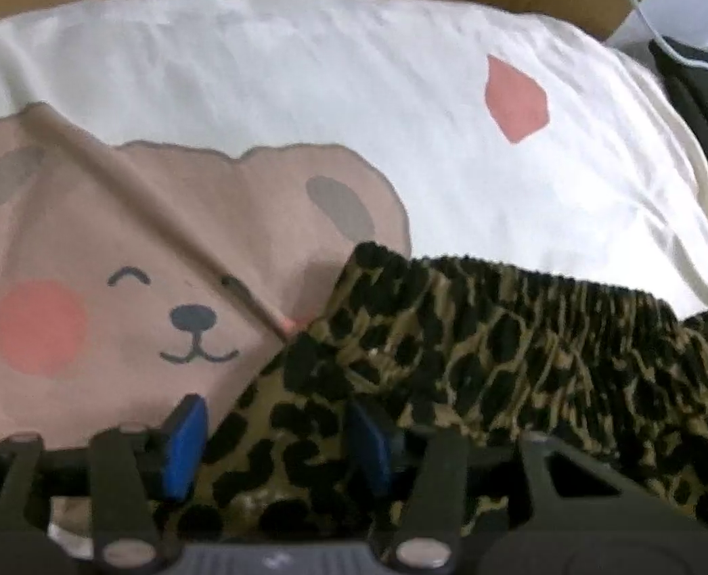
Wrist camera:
Operator: Estimate, in the real 3D scene, the distance from the spot at pixel (114, 531) to the spot at pixel (369, 49). In cm, please. Digits only.
Robot: 26.3
Operator: The spot at pixel (155, 366) or the spot at pixel (114, 531), farther from camera?
Robot: spot at pixel (155, 366)
Operator: Measure the straight-line distance from the spot at pixel (155, 366) to the spot at pixel (210, 43). In cm, please. Digits only.
Robot: 16.6
Operator: I want to know how far the spot at pixel (427, 540) is from the camera. In cm, please. Digits only.
Robot: 6.3
Operator: Depth check: which is nearer the camera, the spot at pixel (210, 43) or the spot at pixel (80, 87)?
Robot: spot at pixel (80, 87)
Operator: Distance of the spot at pixel (369, 49) from camera < 33 cm? Yes or no?
Robot: yes
Operator: Give me the direct distance from the spot at pixel (427, 540) to the spot at pixel (80, 87). In cm, please. Digits only.
Robot: 21.8
